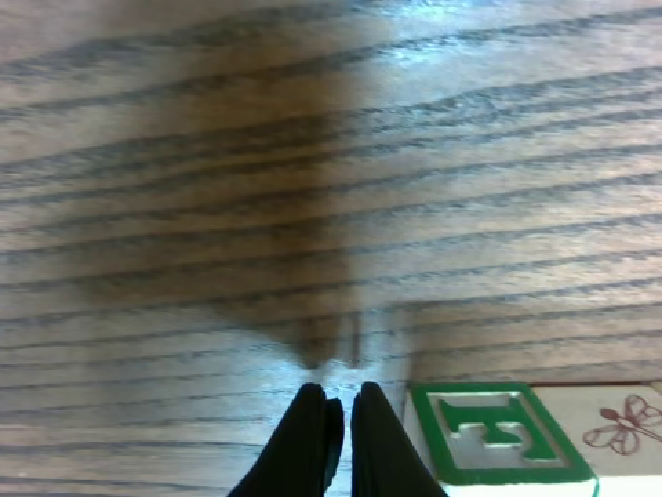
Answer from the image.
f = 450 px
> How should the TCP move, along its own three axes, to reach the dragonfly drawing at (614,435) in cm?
6.0 to the right, 0.3 down, 0.5 back
